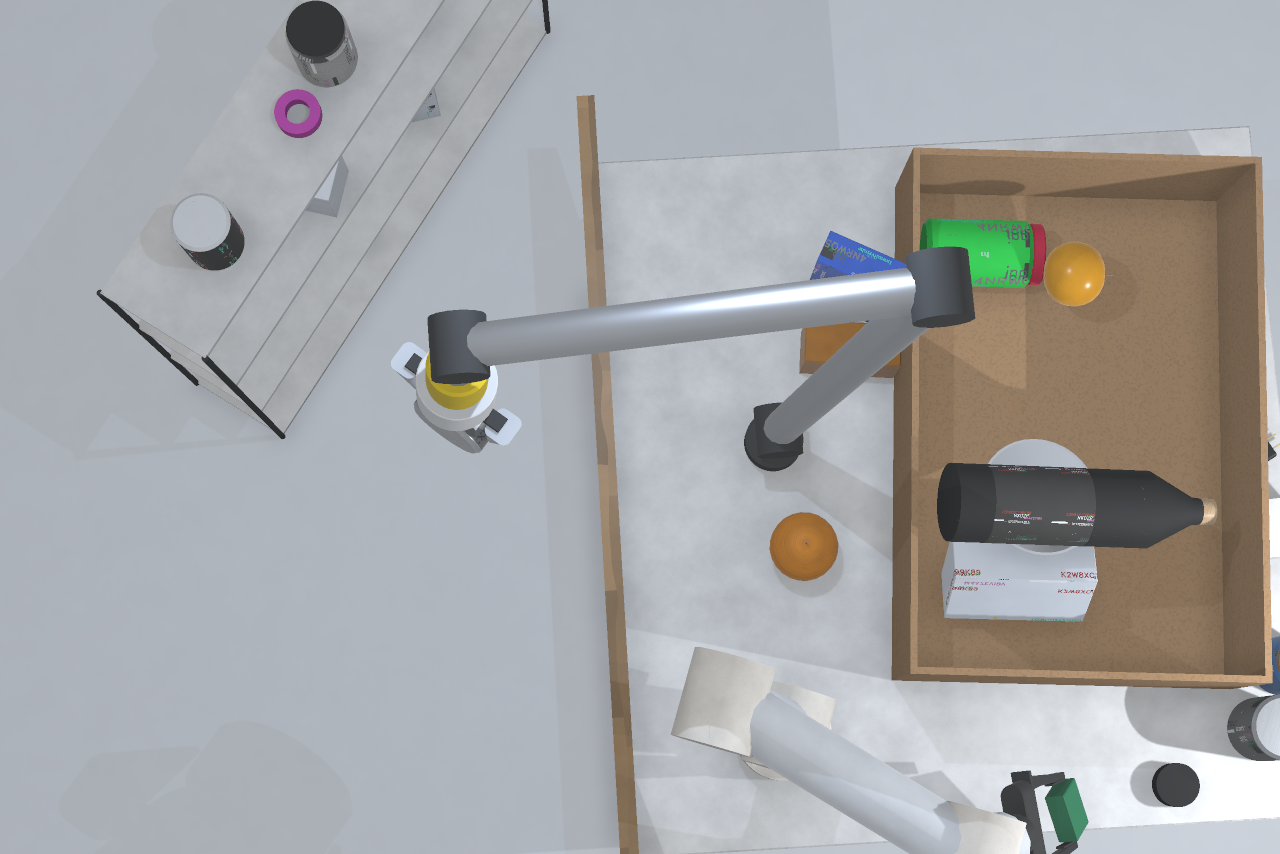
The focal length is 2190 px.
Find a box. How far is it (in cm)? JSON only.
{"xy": [1017, 583], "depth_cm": 250.0}
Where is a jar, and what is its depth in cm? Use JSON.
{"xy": [993, 249], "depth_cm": 258.5}
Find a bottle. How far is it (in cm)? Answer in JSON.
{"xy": [1063, 506], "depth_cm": 242.0}
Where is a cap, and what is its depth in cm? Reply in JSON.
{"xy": [1175, 785], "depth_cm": 254.7}
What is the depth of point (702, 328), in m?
1.872
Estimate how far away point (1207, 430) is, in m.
2.633
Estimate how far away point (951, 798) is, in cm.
256.5
